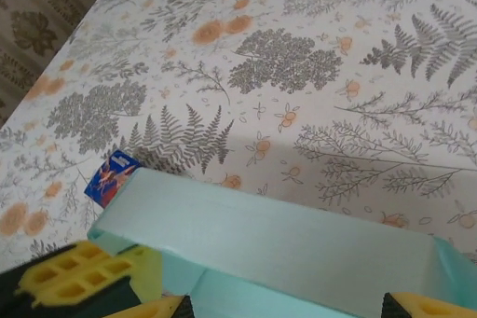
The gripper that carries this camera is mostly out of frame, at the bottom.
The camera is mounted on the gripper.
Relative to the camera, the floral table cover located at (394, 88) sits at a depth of 308 mm.
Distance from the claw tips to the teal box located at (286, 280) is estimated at 41 mm.
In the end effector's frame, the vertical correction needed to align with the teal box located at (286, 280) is 21 mm down.
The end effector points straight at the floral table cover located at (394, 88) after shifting 94 mm right and 6 mm up.
